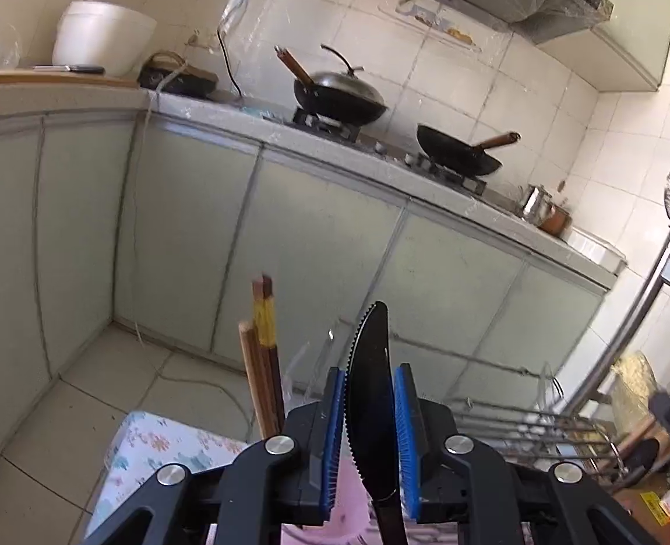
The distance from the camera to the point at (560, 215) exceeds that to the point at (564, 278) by 265 mm.
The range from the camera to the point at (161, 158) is 853 mm.
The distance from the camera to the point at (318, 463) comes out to 78 mm.
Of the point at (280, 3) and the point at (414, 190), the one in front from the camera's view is the point at (414, 190).
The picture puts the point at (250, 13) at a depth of 1154 mm.
